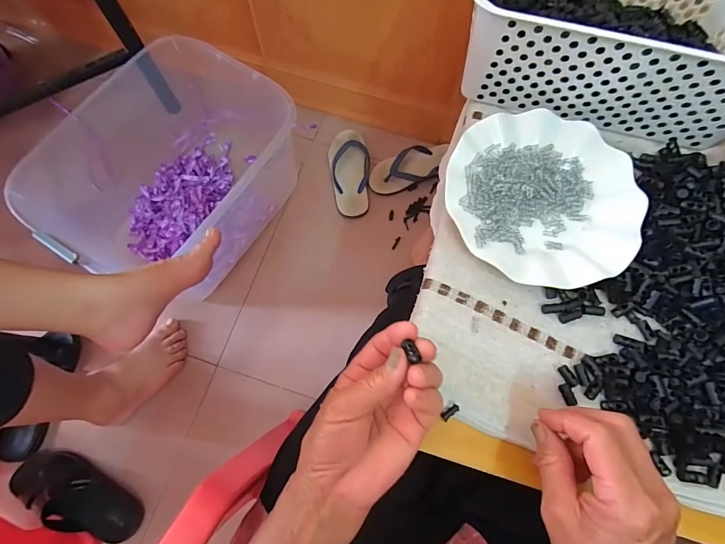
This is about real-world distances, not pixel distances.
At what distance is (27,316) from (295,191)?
0.579m

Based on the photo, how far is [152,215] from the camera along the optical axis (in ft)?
2.843

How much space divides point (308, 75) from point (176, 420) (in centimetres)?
81.6

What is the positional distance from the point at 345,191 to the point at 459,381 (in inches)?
26.39

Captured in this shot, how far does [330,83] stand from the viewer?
90.6 centimetres

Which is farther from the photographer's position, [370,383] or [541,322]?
[541,322]

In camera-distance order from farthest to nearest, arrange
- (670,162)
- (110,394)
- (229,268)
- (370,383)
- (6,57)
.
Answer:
(6,57) → (229,268) → (110,394) → (670,162) → (370,383)

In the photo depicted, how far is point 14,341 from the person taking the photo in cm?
55.7

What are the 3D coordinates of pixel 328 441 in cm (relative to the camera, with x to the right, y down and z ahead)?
(-2.3, 11.5, 25.9)

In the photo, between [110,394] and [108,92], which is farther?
[108,92]

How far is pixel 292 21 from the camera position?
784 mm

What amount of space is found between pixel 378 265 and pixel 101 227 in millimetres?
616

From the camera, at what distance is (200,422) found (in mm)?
783

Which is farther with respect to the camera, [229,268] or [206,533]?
[229,268]

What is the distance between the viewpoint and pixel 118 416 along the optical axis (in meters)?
0.728

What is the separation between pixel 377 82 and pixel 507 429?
812 millimetres

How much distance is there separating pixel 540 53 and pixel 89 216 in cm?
88.1

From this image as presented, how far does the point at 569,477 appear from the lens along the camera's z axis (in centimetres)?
25.9

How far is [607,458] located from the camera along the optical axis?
23.5cm

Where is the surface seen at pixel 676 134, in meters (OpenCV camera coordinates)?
(0.320, -0.140, 0.389)

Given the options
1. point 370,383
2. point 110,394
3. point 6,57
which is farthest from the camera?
point 6,57

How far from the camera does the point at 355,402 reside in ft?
0.847

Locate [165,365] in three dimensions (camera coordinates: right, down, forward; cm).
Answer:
(-40.1, 19.0, 77.6)
